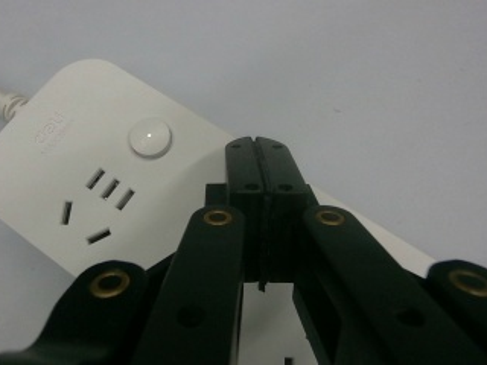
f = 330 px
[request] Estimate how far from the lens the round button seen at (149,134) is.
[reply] The range from the camera to the round button seen at (149,134) is 11 cm.
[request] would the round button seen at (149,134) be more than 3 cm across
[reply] No
